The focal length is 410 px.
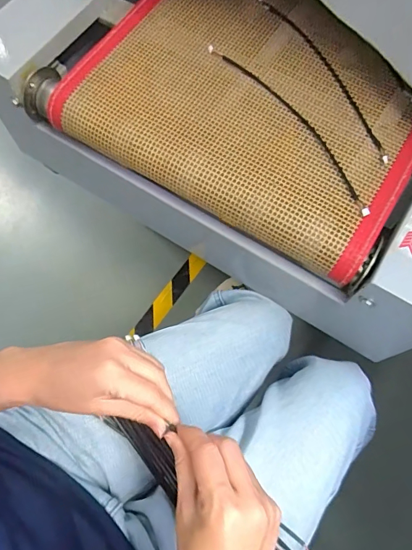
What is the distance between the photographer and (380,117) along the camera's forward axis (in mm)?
469

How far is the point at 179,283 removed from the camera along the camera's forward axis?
1.005m

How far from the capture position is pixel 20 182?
1.170 meters

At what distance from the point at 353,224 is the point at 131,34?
1.139 ft

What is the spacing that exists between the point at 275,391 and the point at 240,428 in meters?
0.070

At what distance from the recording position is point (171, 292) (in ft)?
3.282

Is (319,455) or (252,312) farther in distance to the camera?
(252,312)

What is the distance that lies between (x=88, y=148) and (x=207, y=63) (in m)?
0.178

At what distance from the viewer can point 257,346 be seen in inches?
19.93

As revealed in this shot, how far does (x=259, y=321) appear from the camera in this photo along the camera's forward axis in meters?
0.520

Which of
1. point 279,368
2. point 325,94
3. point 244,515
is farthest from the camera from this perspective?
point 279,368

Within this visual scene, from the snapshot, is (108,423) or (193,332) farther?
(193,332)

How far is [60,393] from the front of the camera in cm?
28.9

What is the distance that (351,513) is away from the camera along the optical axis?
868mm

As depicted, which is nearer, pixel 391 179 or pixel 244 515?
pixel 244 515

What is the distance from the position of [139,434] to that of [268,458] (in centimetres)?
13.5

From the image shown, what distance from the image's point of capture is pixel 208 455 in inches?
10.33

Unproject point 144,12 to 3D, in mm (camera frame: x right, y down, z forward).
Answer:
(-78, -332, 517)

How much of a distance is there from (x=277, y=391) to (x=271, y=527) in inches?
9.95

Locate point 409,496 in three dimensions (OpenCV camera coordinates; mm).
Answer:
(428, 467, 861)

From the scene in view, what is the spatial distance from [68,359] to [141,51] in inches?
15.05

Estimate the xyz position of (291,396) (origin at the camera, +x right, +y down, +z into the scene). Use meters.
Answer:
(0.101, 0.142, 0.479)

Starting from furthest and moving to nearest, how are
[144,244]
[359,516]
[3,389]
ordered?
[144,244] → [359,516] → [3,389]
